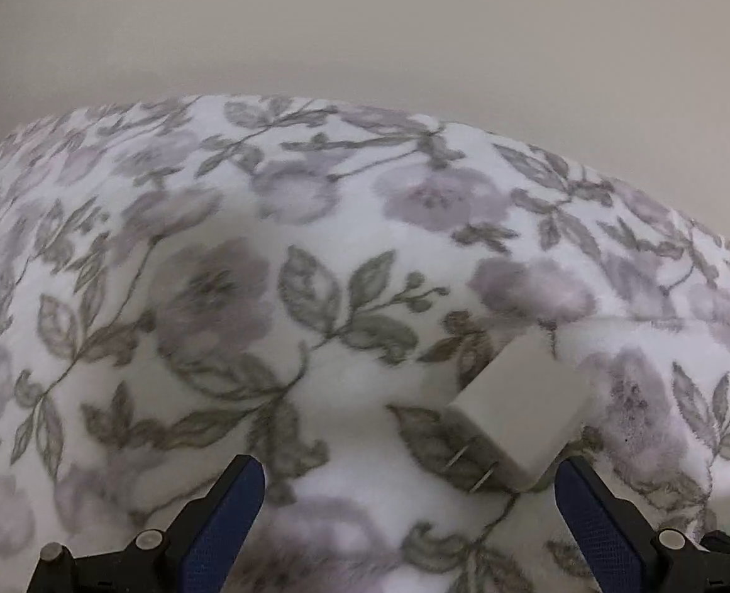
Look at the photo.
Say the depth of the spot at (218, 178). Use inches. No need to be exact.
Estimated at 9 inches.
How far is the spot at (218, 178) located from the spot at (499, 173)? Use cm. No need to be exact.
roughly 18 centimeters
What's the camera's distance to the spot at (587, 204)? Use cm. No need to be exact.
The depth is 22 centimeters.
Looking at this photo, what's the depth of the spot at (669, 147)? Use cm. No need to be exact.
22 centimeters, roughly.
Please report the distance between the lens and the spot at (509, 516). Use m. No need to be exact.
It's 0.12 meters away.
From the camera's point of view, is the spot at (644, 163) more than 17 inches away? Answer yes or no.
no
